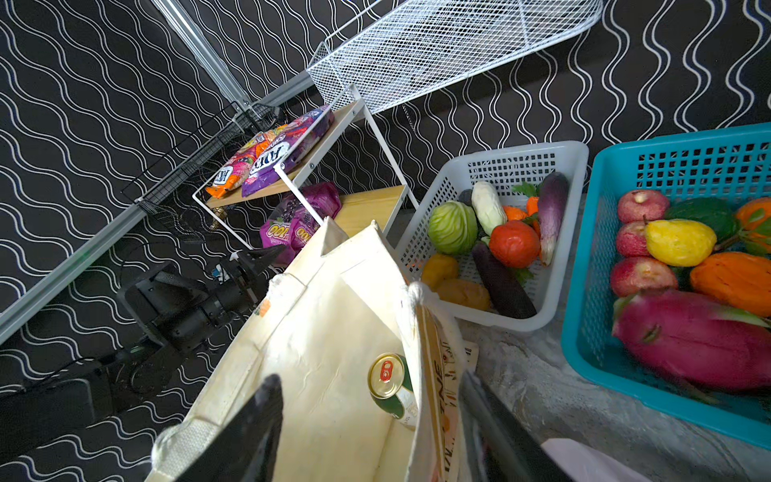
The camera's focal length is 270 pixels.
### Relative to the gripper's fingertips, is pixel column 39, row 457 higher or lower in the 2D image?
lower

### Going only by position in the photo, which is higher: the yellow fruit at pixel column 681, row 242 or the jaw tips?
the yellow fruit at pixel column 681, row 242

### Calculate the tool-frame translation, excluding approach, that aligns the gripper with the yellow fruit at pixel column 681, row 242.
right 355 mm and down 58 mm

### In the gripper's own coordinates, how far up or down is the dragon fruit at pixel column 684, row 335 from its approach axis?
down 110 mm

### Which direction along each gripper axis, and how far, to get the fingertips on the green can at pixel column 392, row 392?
right 28 mm, down 226 mm and forward 153 mm

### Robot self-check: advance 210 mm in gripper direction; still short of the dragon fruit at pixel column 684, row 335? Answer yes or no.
no

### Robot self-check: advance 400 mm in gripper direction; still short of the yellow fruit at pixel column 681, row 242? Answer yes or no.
no

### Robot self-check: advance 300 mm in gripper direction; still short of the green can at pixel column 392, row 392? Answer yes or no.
no

